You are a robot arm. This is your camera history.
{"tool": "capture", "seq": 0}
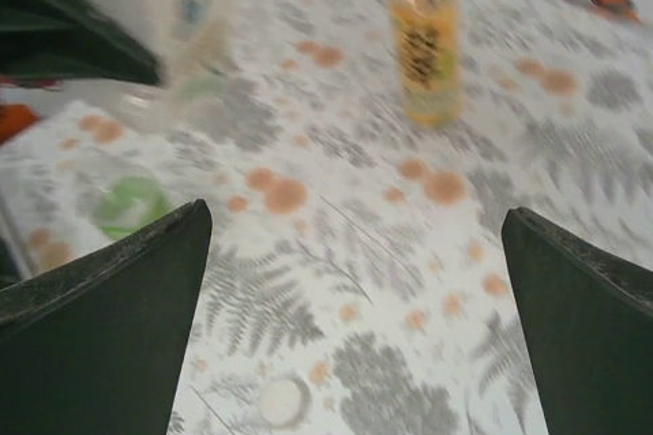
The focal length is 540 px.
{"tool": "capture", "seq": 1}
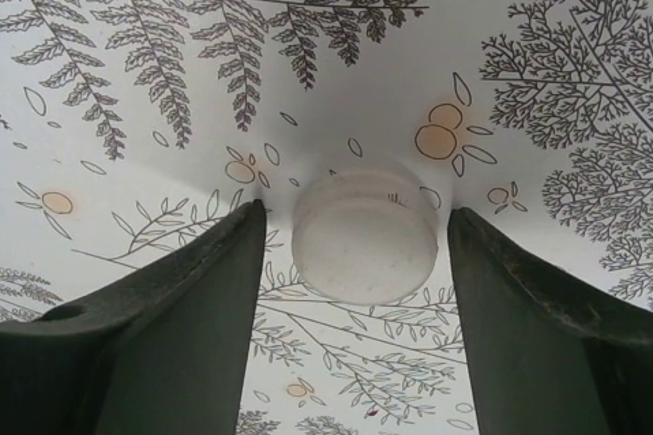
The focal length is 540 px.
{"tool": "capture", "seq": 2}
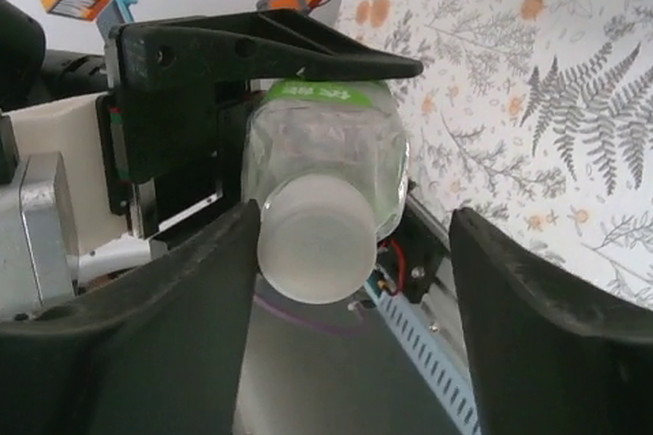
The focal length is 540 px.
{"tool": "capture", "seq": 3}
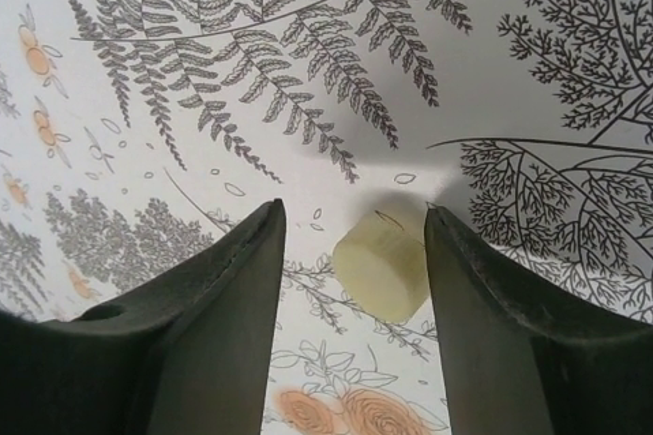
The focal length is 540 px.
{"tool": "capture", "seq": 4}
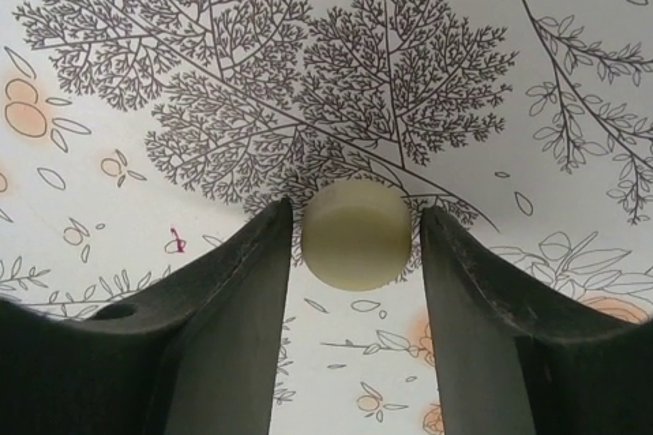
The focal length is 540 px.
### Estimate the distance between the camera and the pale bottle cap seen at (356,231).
14.0 centimetres

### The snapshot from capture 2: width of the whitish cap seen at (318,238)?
3.0 centimetres

